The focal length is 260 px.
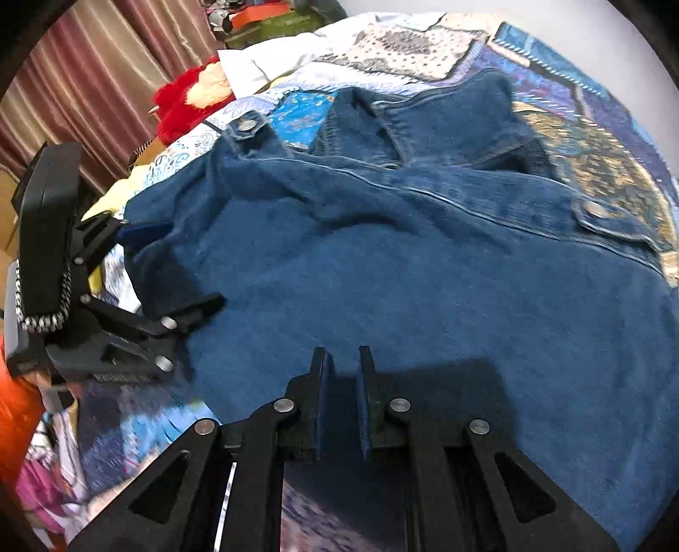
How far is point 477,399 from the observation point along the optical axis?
0.105m

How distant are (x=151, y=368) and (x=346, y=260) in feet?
0.425

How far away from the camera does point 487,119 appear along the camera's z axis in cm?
13.8

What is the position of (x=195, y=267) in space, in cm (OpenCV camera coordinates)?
(-11.6, -1.5, 18.3)

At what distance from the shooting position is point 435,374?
0.117 meters

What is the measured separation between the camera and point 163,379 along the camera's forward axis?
112mm

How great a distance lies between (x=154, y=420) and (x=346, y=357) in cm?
17.0

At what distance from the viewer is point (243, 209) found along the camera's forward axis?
0.194m

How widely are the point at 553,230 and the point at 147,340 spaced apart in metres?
0.245

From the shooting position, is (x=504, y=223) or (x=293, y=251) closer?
(x=504, y=223)

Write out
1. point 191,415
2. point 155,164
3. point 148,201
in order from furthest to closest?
point 155,164 → point 148,201 → point 191,415

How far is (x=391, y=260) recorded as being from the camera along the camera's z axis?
147 mm

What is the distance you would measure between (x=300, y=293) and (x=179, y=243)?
4.85 inches

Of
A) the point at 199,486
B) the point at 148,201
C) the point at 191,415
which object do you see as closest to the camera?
the point at 199,486

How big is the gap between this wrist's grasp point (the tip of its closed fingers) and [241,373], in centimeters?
6.1

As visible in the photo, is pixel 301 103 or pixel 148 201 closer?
pixel 148 201

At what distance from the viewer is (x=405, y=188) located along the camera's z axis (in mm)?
151

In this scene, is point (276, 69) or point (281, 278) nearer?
point (281, 278)

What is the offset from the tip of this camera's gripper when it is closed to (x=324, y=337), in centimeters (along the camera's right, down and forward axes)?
(-1.1, -0.9, 0.9)

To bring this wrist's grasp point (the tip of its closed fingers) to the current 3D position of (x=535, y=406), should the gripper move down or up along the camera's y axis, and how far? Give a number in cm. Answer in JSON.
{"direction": "down", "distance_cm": 2.3}

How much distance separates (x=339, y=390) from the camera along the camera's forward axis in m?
0.121

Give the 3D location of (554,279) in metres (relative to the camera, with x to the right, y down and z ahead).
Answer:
(0.119, -0.004, 0.110)

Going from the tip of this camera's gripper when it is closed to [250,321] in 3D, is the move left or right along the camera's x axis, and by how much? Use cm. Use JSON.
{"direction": "left", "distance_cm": 5.8}

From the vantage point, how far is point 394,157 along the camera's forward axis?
0.601 feet

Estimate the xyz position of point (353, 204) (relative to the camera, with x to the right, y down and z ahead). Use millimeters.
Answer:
(7, -52, 161)

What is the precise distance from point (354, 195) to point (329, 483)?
164mm

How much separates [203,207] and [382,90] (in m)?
0.226
